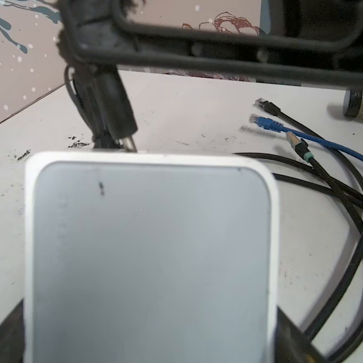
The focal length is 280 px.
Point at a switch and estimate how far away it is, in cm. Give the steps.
Position in the image: (148, 266)
Edges: (25, 274), (278, 276)
Apparent size = √((278 - 25)² + (276 - 274)²) = 253 px
Physical size ≈ 6.8 cm
Distance = focal length · physical size / apparent size = 280 · 6.8 / 253 = 7.5 cm
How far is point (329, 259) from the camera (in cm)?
24.0
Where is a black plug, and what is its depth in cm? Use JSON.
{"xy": [113, 108], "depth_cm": 7.7}
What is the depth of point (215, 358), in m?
0.075
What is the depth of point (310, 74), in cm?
6.4
